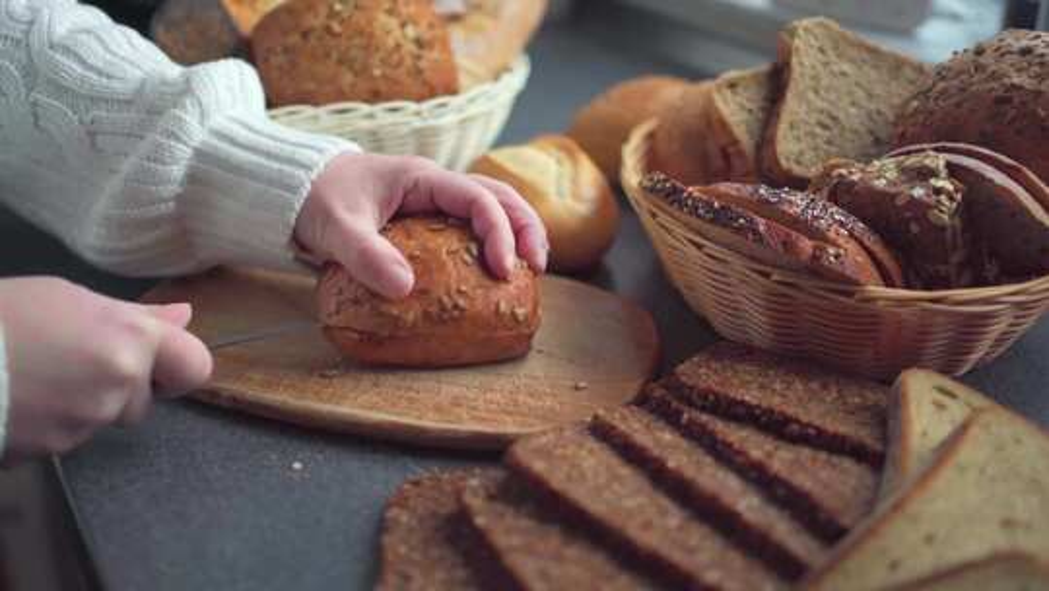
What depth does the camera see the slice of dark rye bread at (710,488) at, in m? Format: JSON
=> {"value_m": 0.694}
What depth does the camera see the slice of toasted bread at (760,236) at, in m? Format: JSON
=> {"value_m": 0.765}
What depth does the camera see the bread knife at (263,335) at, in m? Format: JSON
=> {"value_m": 0.859}
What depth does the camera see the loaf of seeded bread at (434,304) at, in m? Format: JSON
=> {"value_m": 0.813}
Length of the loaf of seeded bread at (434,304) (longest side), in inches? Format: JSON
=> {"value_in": 4.1}
